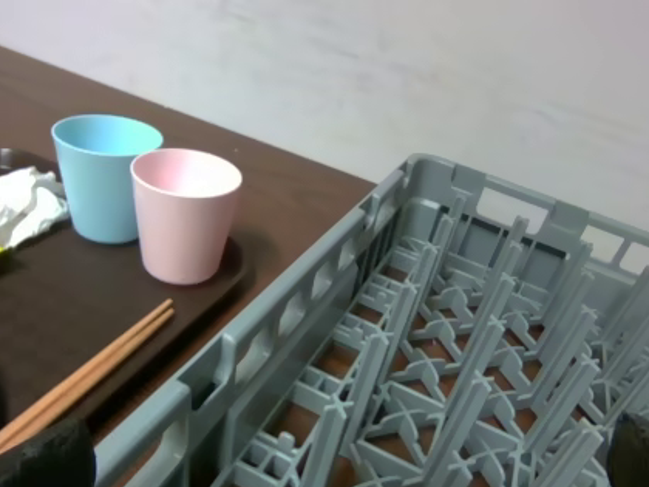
(1) From the wrist camera's view, which side of the cup @ (102, 141) faces toward the gripper: left or right?
Solution: right
(2) If this photo were printed on thin paper and viewed from the printed side, on which side would the cup @ (102, 141) be: left or right?
Solution: left
